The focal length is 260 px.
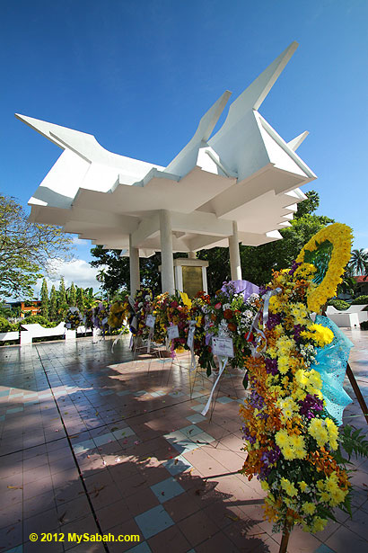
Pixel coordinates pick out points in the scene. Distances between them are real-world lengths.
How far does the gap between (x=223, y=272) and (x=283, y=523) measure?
62.8ft

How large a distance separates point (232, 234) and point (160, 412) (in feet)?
28.5

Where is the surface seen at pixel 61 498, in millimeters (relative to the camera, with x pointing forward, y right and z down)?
(2115, -989, 1789)

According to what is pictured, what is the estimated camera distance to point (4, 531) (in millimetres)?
1838

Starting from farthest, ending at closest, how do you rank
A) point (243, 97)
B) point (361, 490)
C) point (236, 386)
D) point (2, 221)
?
point (2, 221)
point (243, 97)
point (236, 386)
point (361, 490)

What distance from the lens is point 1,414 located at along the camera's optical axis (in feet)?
13.5

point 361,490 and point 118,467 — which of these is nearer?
point 361,490

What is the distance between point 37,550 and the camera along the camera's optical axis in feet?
5.49

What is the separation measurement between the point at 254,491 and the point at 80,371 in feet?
18.6

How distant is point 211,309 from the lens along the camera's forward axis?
3426mm

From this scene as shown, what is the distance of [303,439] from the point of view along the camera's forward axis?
149 centimetres

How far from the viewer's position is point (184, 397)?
425cm

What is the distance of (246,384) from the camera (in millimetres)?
2875

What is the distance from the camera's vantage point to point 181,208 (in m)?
8.46

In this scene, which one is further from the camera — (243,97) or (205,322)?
(243,97)

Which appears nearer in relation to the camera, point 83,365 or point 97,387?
point 97,387

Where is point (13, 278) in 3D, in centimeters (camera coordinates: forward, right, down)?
(1441, -935, 10)

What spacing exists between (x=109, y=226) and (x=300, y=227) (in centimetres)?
1289

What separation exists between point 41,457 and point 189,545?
197 cm

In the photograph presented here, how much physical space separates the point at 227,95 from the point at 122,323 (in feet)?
21.0

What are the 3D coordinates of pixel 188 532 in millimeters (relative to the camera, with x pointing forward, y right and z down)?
(1713, 32, 1671)

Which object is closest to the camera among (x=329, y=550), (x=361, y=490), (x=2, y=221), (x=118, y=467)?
(x=329, y=550)

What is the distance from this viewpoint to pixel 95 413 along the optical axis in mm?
3863
